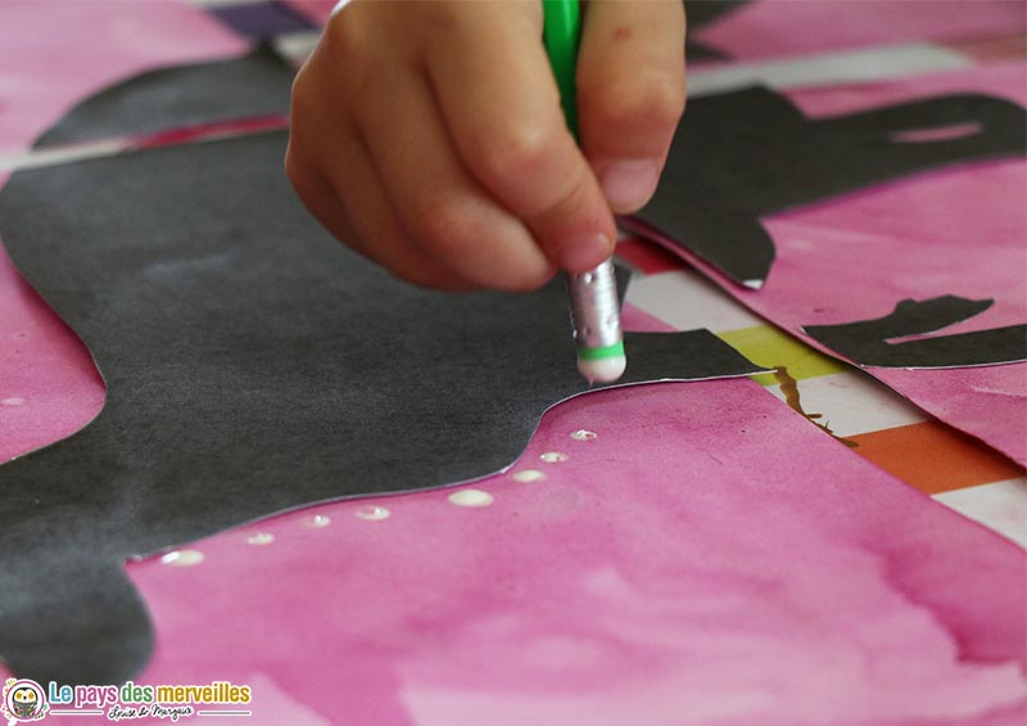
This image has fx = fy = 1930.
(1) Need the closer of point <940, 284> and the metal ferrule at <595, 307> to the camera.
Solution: The metal ferrule at <595, 307> is in front.
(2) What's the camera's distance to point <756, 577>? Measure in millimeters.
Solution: 275 mm or so.
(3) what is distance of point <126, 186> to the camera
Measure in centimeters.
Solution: Close to 43.4 cm.
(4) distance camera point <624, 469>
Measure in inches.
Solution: Roughly 11.9 in from the viewpoint.
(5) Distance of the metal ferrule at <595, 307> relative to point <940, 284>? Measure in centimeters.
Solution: 9.3 cm or so.
